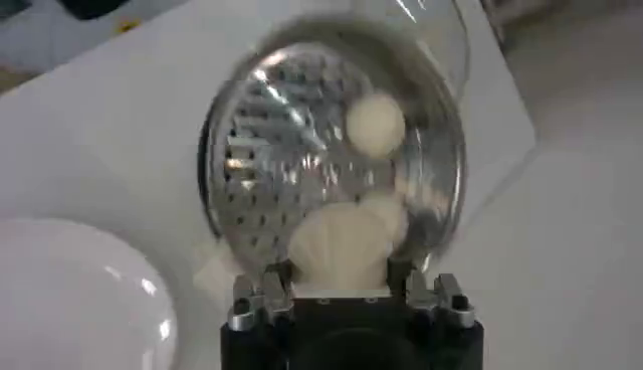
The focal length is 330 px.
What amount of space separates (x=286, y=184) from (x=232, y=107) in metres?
0.101

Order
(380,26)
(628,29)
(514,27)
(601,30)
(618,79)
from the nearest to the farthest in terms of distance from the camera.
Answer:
1. (380,26)
2. (618,79)
3. (628,29)
4. (601,30)
5. (514,27)

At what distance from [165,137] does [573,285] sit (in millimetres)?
594

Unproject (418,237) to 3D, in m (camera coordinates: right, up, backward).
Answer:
(0.116, -0.059, -0.402)

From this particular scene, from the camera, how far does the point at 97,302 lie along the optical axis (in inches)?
16.19

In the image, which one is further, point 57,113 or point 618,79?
point 618,79

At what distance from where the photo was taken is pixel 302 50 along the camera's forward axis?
372 mm

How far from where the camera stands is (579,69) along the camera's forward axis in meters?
0.976

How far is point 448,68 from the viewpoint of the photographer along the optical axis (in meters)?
0.645

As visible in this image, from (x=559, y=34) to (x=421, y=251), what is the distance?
4.745 feet

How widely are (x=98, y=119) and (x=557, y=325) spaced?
642 millimetres

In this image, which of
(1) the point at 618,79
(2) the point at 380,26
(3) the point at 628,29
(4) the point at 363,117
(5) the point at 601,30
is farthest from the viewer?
(5) the point at 601,30

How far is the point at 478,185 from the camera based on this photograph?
27.41 inches

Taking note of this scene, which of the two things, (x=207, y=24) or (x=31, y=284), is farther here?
(x=207, y=24)

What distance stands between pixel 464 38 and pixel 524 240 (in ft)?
1.369

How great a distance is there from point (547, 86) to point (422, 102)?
858 mm

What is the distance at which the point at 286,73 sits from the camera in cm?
36.6

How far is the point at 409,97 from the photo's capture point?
0.416m

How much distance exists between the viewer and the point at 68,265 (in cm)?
39.7

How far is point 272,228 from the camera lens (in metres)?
0.365

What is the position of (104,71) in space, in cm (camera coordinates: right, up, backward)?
(-28.4, 15.3, -42.0)

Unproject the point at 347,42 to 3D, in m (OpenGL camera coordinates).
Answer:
(0.026, 0.166, -0.369)

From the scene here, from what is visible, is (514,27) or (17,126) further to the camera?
(514,27)
